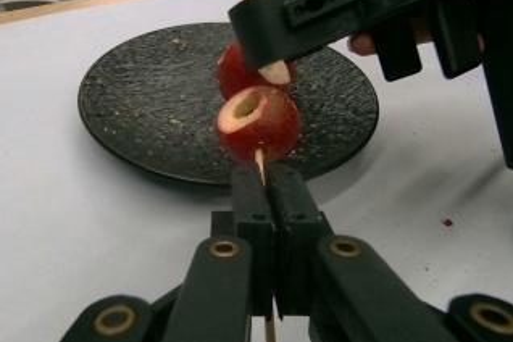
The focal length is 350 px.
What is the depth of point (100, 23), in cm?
36.7
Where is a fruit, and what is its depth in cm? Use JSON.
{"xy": [257, 120], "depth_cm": 12.8}
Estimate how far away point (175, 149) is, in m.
0.212
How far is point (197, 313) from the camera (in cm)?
5.5
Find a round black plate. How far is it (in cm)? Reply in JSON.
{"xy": [150, 100], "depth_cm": 25.0}
